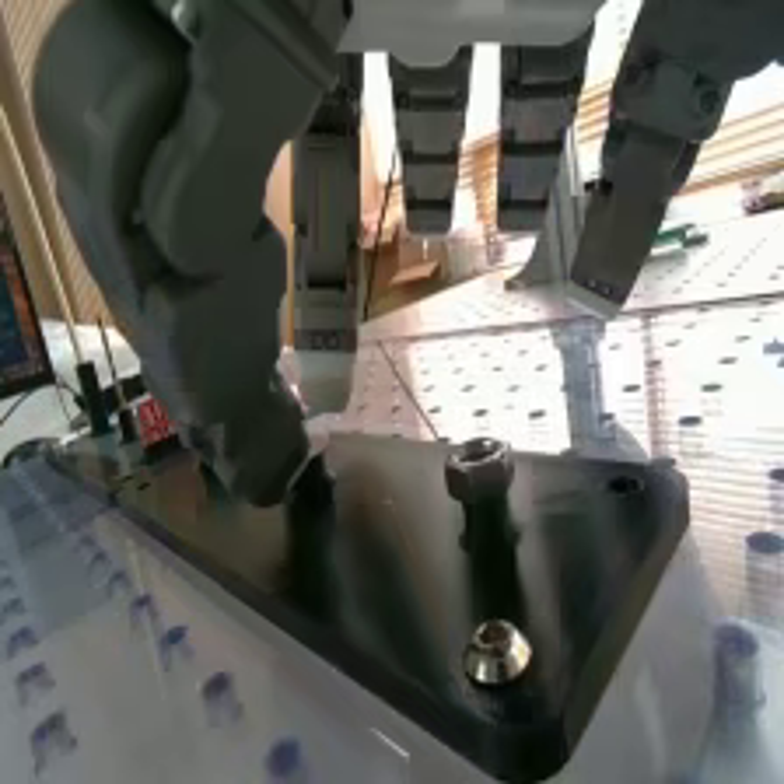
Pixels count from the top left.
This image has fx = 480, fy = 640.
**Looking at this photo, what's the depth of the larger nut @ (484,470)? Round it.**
I'd say 0.09 metres.

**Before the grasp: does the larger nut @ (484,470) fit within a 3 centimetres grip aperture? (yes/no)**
Yes

